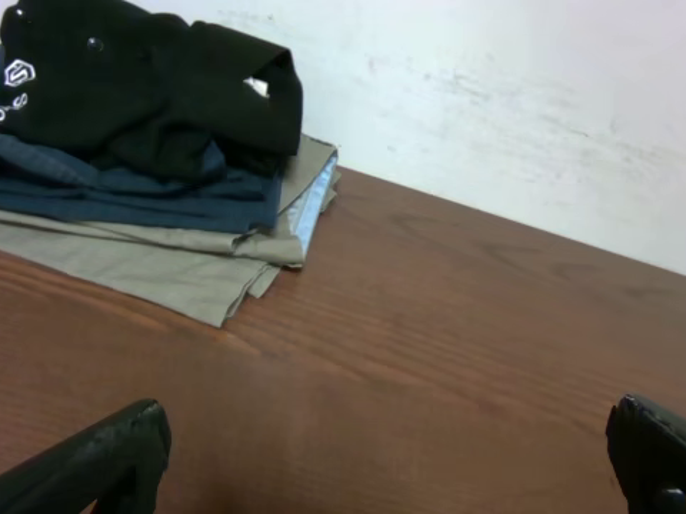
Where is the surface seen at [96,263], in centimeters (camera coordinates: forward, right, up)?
(34.4, -17.2, -0.4)

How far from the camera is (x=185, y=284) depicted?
13.52 inches

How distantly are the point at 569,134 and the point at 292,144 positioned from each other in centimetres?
34.7

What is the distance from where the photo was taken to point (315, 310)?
368 mm

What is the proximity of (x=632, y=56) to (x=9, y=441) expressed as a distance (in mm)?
634

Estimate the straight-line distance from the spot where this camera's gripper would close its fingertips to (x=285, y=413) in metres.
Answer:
0.205

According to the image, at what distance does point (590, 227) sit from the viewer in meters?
0.603

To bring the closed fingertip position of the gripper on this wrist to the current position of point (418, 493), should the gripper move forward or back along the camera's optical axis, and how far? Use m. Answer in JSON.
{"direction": "forward", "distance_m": 0.168}

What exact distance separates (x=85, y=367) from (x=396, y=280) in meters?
0.252

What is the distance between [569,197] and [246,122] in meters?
0.423

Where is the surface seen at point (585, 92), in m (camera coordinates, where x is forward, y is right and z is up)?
(0.517, 0.285, 0.195)

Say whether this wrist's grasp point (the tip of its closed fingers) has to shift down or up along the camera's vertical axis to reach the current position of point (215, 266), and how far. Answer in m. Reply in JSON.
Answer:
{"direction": "up", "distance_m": 0.027}

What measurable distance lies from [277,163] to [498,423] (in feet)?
0.938

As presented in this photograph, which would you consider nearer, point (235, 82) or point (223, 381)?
point (223, 381)

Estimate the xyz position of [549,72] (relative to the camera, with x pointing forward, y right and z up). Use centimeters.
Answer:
(51.3, 23.9, 21.4)

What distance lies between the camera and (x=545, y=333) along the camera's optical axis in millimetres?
420

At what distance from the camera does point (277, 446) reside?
0.877 ft

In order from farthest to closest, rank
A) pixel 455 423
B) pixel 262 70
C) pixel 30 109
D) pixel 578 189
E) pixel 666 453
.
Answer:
1. pixel 578 189
2. pixel 262 70
3. pixel 30 109
4. pixel 455 423
5. pixel 666 453

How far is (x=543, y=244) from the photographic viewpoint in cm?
57.9

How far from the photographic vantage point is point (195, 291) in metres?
0.340

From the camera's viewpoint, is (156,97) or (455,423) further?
(156,97)

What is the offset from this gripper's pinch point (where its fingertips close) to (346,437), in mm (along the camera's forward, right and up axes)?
(187, -6, -76)

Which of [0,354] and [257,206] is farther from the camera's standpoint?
[257,206]

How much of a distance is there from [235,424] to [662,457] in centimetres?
23.9

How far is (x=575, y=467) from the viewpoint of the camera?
0.303m

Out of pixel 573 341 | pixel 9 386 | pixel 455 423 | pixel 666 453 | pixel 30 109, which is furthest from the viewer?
pixel 573 341

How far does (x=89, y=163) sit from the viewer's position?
0.359 m
